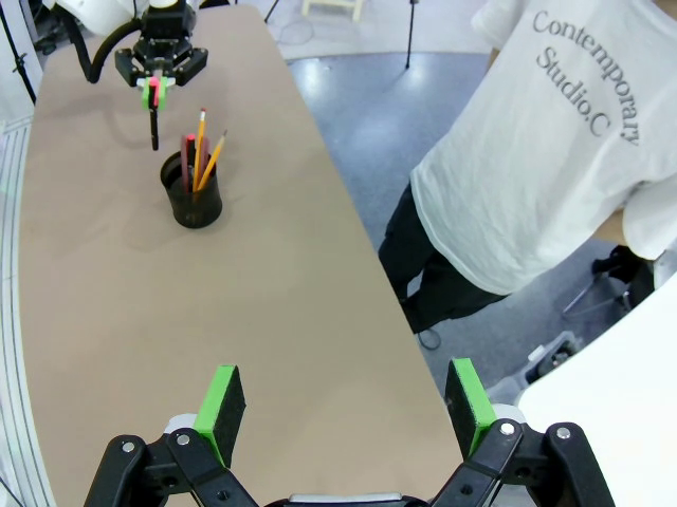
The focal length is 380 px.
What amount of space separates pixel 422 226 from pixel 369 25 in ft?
7.816

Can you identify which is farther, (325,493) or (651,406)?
(651,406)

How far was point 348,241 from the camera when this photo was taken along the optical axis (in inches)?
24.18

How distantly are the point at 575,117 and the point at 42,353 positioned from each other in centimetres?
82.2

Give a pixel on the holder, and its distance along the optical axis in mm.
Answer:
[191, 191], 511 mm

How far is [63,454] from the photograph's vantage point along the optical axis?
1.297ft

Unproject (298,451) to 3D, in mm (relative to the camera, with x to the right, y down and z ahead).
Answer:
(-54, 254, 467)

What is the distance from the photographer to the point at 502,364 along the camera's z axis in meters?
1.556

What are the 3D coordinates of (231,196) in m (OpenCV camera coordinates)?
(-0.179, -0.107, 0.613)

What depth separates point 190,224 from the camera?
1.855ft

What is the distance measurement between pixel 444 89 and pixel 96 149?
2242 millimetres

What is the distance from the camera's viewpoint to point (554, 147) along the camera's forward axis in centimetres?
44.6

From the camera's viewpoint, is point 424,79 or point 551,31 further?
point 424,79

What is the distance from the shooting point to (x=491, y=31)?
1.617ft

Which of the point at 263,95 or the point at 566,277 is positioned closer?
the point at 263,95

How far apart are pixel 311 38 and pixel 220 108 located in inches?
78.79

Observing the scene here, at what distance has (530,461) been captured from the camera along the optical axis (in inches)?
3.20

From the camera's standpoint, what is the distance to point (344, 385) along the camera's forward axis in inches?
20.35
